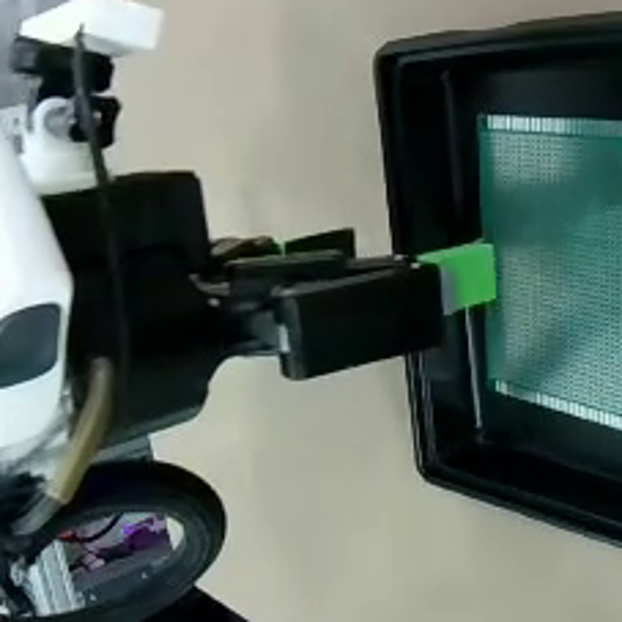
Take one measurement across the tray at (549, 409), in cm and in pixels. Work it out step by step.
True size ≈ 19.0 cm
Edges: (525, 27), (571, 529)
Apparent size = √((571 − 525)² + (529 − 27)²) = 504 px
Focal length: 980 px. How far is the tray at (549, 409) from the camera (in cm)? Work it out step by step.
Depth = focal length × true size / apparent size = 980 × 19.0 / 504 = 36.9 cm
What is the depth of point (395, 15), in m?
0.40
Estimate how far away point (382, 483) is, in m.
0.52
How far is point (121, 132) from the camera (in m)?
0.62
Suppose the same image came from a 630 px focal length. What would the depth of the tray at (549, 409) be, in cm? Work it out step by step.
Depth = focal length × true size / apparent size = 630 × 19.0 / 504 = 23.8 cm
